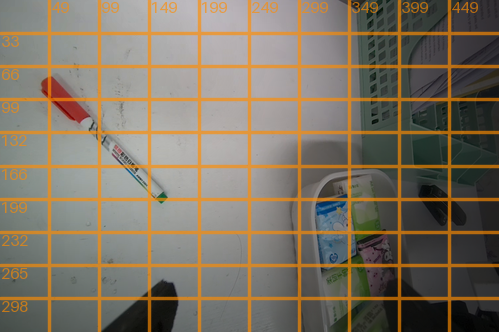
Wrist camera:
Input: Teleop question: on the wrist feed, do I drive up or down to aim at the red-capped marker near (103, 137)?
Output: up
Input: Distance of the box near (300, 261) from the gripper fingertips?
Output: 20.5 cm
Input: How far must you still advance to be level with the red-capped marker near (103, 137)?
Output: 13.9 cm
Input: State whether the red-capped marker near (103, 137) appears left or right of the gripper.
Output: left
